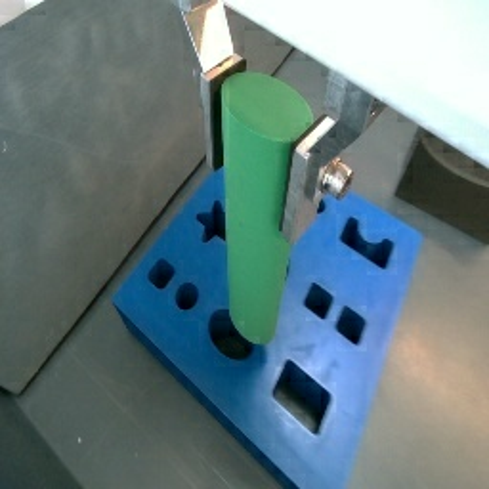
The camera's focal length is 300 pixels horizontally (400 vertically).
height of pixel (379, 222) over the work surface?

1.9 inches

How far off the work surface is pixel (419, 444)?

0.0 inches

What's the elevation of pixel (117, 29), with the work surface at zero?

5.0 inches

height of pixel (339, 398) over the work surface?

2.0 inches

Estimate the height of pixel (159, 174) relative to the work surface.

1.1 inches

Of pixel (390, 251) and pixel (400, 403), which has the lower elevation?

pixel (400, 403)

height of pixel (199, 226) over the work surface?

1.9 inches

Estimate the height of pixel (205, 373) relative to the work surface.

1.9 inches

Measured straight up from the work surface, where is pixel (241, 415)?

1.9 inches

